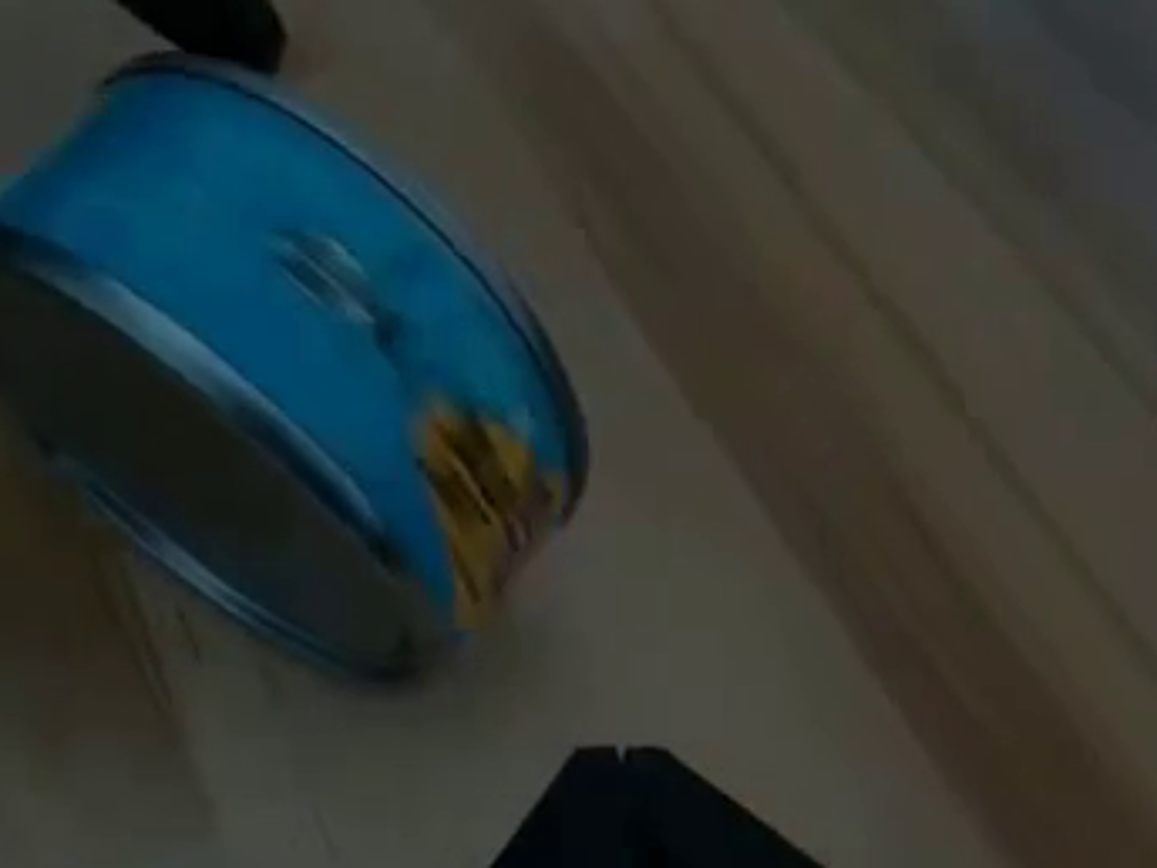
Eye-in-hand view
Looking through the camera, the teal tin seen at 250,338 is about 4.5 inches away.
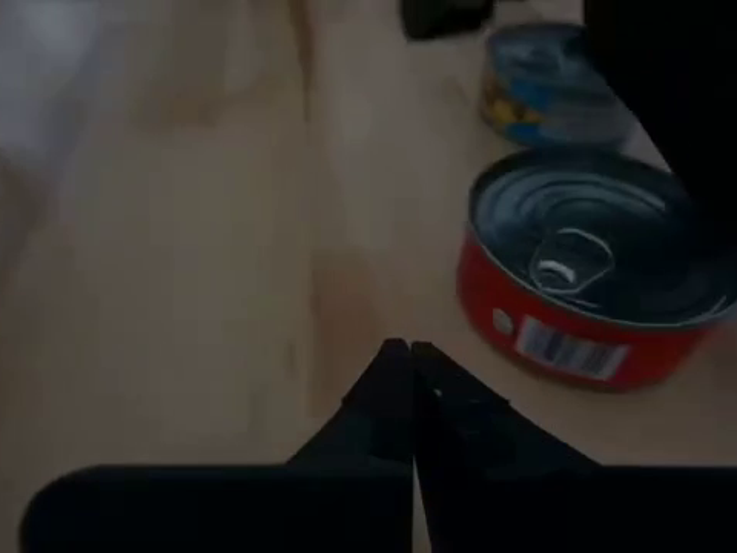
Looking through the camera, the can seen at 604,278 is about 5.4 inches away.
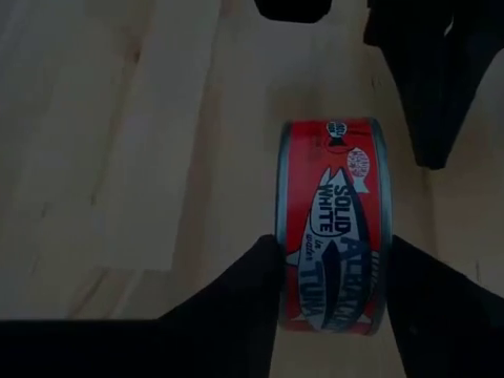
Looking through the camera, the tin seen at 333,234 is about 3.8 inches away.
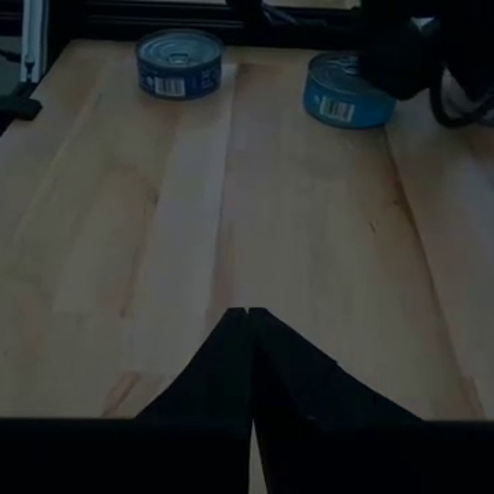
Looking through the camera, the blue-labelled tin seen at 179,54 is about 16.7 inches away.
